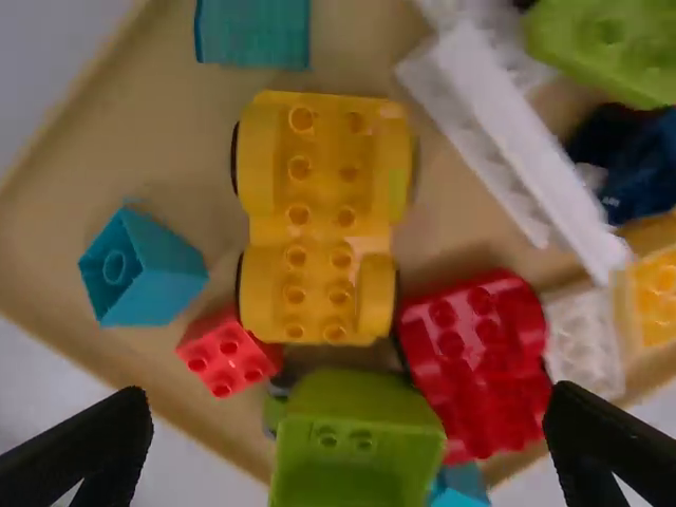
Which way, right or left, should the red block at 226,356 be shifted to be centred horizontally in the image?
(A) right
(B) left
A
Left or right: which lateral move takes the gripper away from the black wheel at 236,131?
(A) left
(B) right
B
